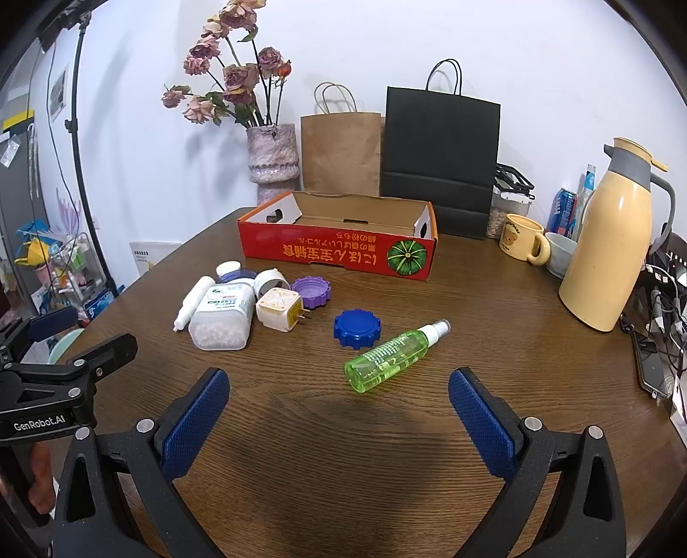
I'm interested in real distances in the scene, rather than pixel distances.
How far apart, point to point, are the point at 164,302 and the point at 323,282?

253 mm

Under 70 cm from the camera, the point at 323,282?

Yes

